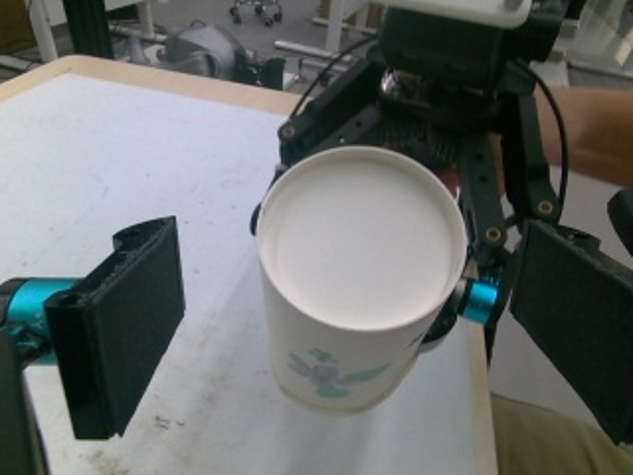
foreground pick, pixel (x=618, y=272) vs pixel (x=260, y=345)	pixel (x=618, y=272)
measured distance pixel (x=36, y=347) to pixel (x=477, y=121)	16 centimetres
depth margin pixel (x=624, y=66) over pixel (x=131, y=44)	83 centimetres
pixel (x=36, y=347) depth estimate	7 centimetres
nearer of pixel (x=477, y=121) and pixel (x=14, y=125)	pixel (x=477, y=121)
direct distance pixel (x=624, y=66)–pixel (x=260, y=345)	390 centimetres
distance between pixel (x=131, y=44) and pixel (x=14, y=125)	222 centimetres
